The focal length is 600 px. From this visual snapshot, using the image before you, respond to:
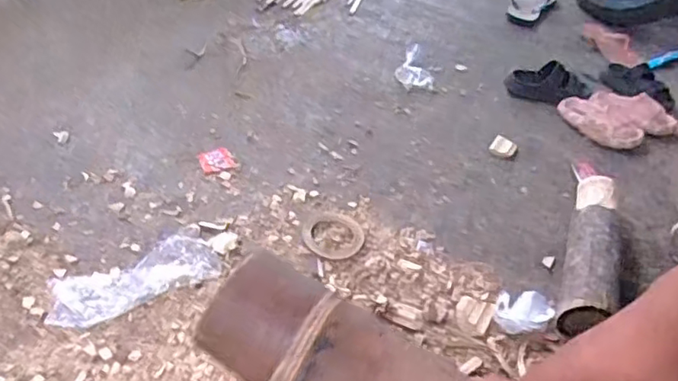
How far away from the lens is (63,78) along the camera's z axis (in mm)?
1242

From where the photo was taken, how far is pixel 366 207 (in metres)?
0.978

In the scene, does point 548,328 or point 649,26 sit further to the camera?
point 649,26

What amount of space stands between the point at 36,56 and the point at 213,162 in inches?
23.30

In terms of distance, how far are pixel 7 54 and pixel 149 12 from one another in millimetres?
370

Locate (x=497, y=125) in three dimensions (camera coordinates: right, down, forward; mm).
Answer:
(323, -132, 1212)

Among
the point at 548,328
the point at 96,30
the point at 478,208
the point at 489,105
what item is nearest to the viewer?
the point at 548,328

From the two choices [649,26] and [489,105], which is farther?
[649,26]

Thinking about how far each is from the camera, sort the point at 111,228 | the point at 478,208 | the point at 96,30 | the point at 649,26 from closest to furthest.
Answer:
1. the point at 111,228
2. the point at 478,208
3. the point at 96,30
4. the point at 649,26

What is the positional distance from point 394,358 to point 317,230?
0.610 meters

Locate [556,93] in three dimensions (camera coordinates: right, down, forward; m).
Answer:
(0.489, -0.218, 1.340)

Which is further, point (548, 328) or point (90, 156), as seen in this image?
point (90, 156)

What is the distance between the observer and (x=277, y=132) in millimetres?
1108

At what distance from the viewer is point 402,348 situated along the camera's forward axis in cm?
32.1

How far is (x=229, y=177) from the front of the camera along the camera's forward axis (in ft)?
3.307

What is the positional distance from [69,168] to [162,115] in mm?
216

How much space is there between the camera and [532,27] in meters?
1.624

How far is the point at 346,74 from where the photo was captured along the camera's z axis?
131.9cm

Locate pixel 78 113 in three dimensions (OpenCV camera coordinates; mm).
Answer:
(-486, -144, 1111)

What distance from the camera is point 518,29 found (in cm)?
161.2

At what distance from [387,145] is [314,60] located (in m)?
0.359

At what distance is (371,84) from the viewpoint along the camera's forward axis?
129.7cm

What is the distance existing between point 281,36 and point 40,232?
30.35 inches
